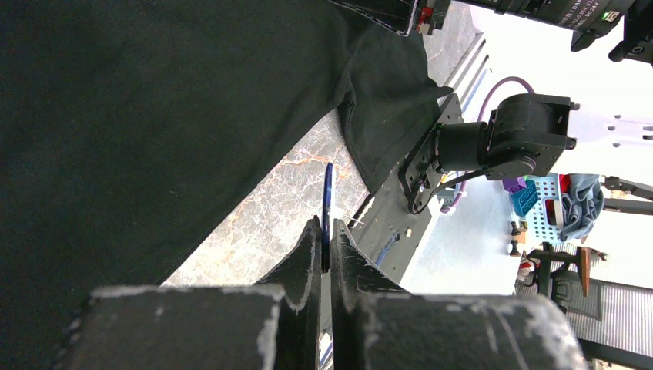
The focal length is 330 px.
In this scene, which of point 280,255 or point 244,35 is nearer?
point 244,35

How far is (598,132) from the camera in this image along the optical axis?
0.329 metres

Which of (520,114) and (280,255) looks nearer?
(280,255)

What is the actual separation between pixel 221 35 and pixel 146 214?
0.395 ft

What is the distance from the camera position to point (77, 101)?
15.7 centimetres

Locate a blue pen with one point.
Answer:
(327, 202)

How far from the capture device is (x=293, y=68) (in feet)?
0.850

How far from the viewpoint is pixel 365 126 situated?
12.75 inches

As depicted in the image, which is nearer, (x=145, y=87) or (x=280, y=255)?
(x=145, y=87)

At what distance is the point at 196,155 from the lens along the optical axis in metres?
0.203

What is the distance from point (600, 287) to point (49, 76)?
4663 millimetres

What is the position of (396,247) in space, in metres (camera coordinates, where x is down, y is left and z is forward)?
(0.071, -0.074, 0.384)

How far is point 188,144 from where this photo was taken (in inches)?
7.82

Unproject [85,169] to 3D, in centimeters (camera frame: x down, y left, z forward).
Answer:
(-0.8, 11.9, 16.0)

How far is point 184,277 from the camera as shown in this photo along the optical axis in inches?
7.89

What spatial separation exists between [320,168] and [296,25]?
0.381ft

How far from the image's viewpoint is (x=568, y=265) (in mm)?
3464

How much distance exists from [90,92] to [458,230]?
0.505 metres
